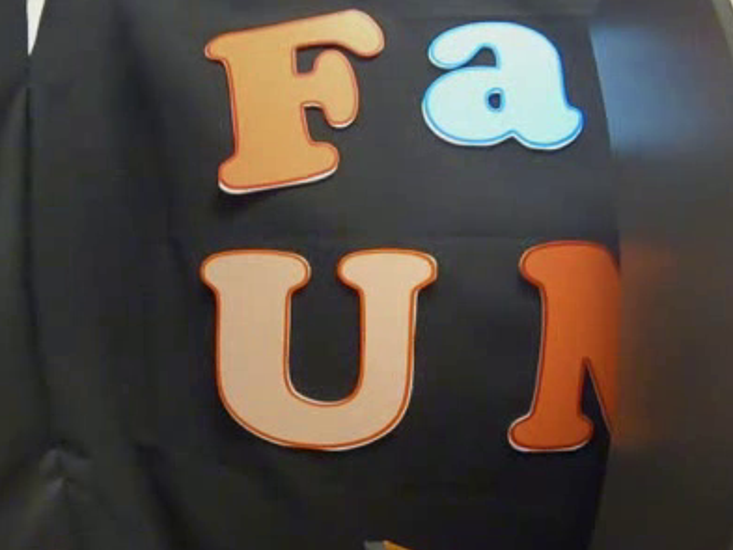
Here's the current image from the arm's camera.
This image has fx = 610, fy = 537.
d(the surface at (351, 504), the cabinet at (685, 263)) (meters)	0.587
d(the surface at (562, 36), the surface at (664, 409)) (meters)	0.649
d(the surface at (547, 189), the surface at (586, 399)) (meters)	0.328
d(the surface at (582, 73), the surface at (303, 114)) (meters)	0.441
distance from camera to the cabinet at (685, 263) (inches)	18.8
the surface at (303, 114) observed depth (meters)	0.865
